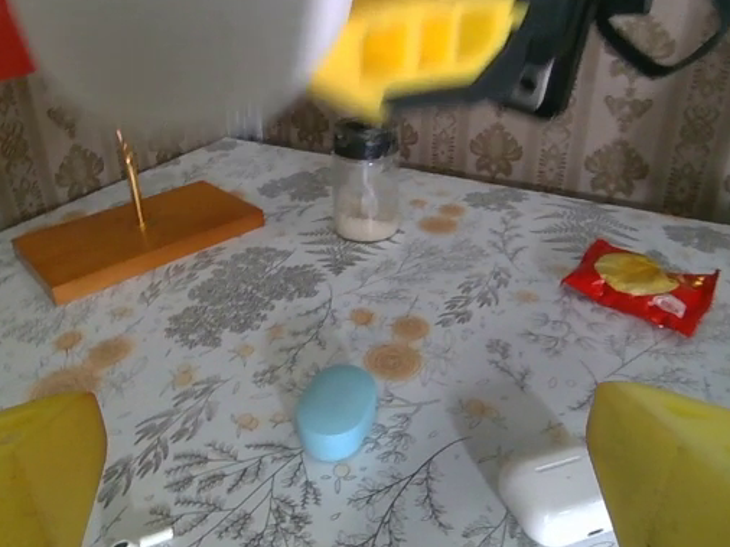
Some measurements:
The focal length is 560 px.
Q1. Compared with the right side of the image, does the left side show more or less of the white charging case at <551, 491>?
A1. Less

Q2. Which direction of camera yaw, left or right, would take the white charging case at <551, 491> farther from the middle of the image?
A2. Left

